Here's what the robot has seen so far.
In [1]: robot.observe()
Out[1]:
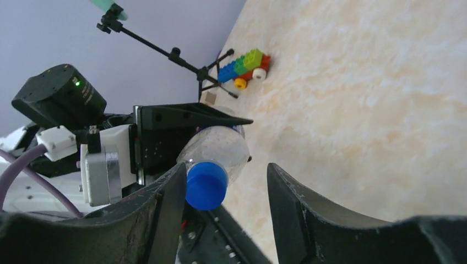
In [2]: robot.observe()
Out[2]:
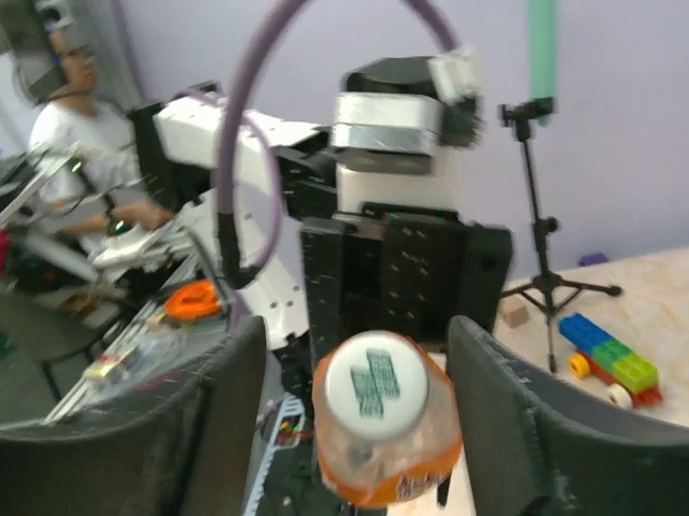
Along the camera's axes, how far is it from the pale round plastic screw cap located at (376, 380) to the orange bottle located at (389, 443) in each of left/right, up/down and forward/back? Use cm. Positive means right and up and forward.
0.3, -1.5, -0.5
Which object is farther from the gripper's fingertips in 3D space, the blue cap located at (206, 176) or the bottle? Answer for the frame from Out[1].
bottle
